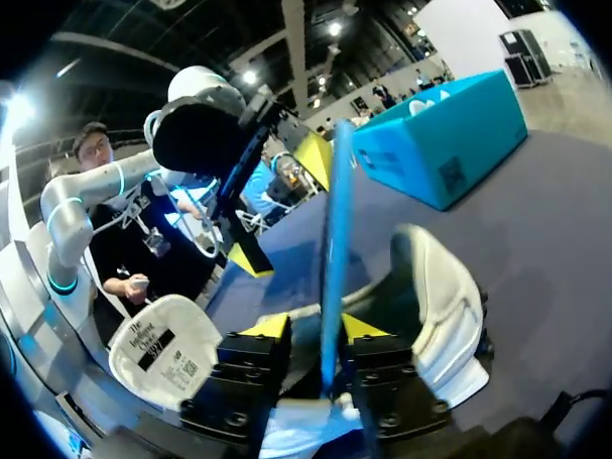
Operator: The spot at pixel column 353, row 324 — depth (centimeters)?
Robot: 9.7 cm
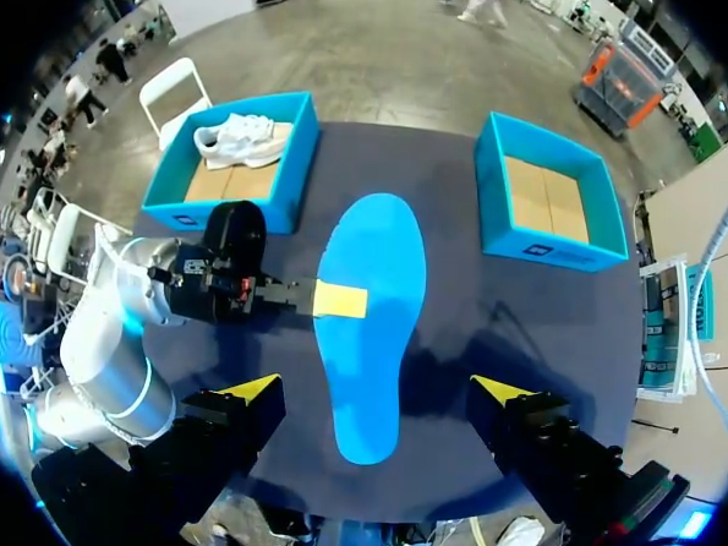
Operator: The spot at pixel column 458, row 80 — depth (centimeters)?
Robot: 168.2 cm
